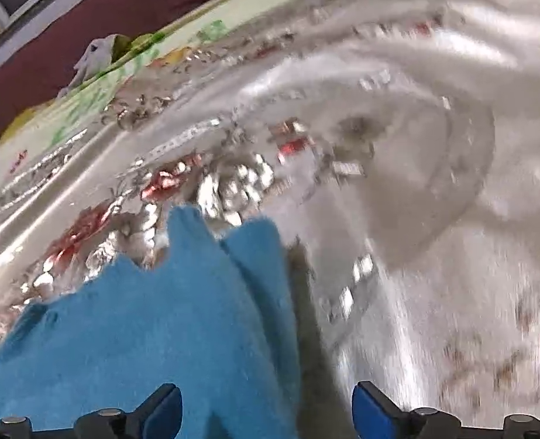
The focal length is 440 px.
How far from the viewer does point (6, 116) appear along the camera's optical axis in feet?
6.387

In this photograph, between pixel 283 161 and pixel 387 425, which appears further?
pixel 283 161

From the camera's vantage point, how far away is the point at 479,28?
1.180 feet

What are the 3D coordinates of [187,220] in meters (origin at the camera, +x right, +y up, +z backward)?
(-0.048, 0.000, -0.254)

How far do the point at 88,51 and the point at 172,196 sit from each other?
1562mm

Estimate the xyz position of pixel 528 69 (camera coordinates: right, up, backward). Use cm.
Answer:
(21.6, 13.5, -30.9)

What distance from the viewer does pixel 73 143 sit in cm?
73.4

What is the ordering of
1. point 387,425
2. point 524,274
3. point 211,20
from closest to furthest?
point 387,425
point 524,274
point 211,20

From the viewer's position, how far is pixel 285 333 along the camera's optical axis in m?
0.202

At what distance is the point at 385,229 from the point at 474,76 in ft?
0.637

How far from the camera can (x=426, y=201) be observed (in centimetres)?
24.7

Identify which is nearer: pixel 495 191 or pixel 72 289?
pixel 495 191

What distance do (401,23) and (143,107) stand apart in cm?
40.3

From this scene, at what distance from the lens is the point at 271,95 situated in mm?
460

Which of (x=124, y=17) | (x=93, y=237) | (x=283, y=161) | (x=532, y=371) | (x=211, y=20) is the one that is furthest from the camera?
(x=124, y=17)

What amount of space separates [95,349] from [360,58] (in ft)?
1.197

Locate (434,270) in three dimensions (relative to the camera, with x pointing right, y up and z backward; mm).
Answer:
(82, -24, -207)

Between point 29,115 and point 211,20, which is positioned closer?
point 211,20

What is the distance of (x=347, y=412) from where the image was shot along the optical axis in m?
0.178

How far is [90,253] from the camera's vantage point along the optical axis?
40.3 centimetres

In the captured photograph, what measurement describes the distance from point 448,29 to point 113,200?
0.398m

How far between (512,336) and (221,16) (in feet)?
2.934

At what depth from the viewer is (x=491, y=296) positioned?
0.182 meters
